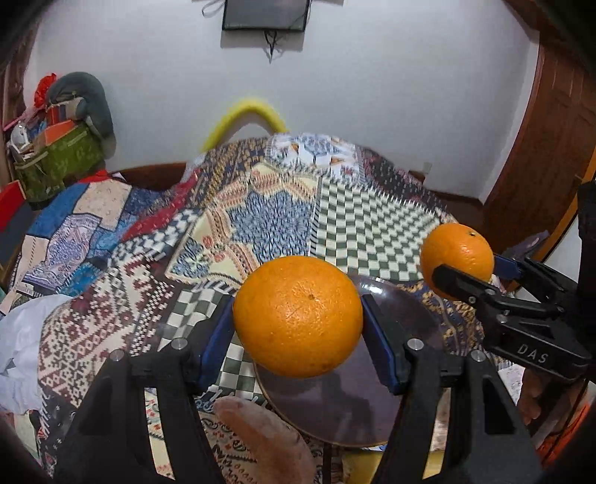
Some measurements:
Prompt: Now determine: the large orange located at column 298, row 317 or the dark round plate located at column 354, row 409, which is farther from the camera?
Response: dark round plate

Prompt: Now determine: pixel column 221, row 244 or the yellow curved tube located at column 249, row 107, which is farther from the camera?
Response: yellow curved tube located at column 249, row 107

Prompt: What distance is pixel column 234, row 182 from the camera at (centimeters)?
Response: 32.3

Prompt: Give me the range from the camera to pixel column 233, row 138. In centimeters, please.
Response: 114.5

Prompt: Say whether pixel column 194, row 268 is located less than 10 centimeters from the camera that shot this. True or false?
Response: false

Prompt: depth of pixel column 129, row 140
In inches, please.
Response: 39.5

